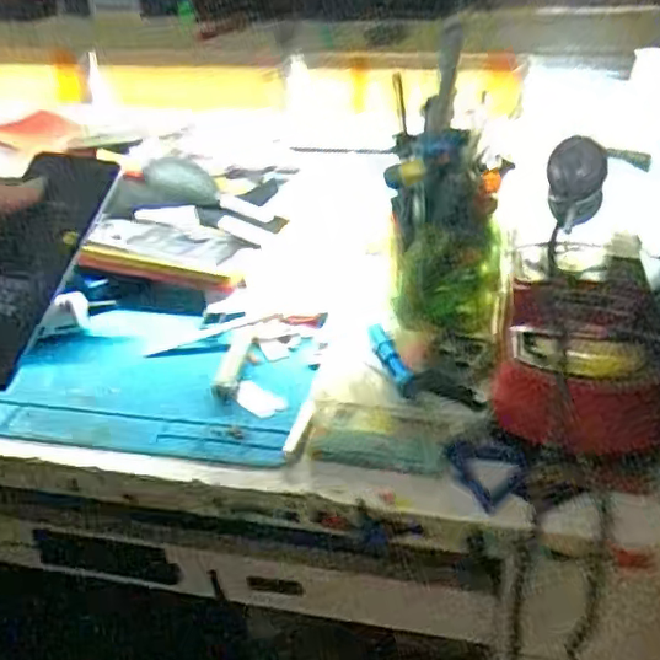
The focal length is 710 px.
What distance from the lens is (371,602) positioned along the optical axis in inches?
19.44

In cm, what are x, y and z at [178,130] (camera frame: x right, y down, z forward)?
(-15.2, -20.0, 71.5)

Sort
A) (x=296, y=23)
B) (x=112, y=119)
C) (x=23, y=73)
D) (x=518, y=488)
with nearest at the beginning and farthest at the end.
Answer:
1. (x=518, y=488)
2. (x=296, y=23)
3. (x=23, y=73)
4. (x=112, y=119)

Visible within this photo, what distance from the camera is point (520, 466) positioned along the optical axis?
0.40 m

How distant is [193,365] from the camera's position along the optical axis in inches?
20.10

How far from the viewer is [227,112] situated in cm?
59.8

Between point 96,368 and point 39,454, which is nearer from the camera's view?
point 39,454

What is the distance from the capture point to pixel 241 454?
0.43m

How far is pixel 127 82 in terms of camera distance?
0.58 metres

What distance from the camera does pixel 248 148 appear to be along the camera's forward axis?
704 mm

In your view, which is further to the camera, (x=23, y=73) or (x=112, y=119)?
(x=112, y=119)

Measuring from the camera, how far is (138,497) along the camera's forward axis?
1.420 feet

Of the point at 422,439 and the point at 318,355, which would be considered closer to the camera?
the point at 422,439

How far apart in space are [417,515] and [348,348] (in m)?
0.15

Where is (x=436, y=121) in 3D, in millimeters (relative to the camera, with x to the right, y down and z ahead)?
(71, -139, 471)

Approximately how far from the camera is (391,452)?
0.42m

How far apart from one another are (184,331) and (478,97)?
10.88 inches

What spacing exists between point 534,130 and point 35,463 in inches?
16.24

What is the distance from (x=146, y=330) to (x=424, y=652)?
356 millimetres

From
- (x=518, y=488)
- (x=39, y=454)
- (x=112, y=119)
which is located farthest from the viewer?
(x=112, y=119)

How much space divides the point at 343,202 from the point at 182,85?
0.19m

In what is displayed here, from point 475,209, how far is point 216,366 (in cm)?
20.8

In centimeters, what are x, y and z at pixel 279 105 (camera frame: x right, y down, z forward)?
(-4.1, -18.2, 57.4)
